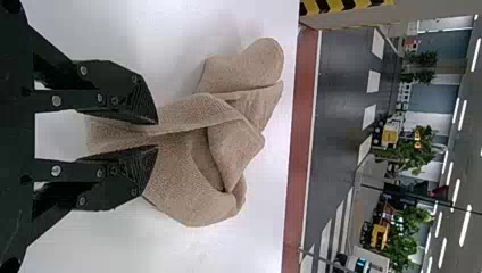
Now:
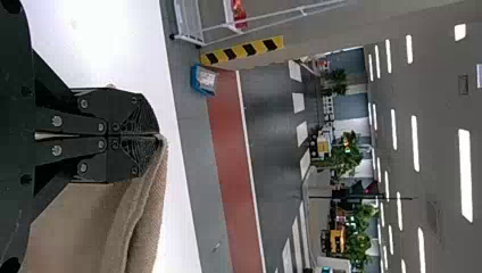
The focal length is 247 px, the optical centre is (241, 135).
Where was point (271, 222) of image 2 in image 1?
[318, 199]
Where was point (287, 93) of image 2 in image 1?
[363, 69]
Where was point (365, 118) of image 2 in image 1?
[448, 115]
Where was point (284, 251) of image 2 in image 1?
[324, 230]
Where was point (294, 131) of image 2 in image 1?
[362, 112]
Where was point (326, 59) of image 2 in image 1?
[418, 38]
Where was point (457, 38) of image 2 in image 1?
out of view
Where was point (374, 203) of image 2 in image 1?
[431, 209]
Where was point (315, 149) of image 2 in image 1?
[378, 137]
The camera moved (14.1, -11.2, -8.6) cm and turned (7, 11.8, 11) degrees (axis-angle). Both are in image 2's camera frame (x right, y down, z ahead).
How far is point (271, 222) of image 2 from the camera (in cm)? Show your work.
Same point in image 1: (318, 199)
Lens distortion: small
Without the rotation = (318, 199) rotated by (-7, -11.8, -11) degrees = (280, 217)
Parallax in x = 280 - 271 = 9 px, too small to triangulate
Estimated depth: about 395.1 cm
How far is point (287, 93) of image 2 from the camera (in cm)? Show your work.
Same point in image 1: (363, 69)
Lens distortion: small
Without the rotation = (363, 69) rotated by (-7, -11.8, -11) degrees = (292, 89)
Parallax in x = 292 - 287 = 5 px, too small to triangulate
Estimated depth: about 595.9 cm
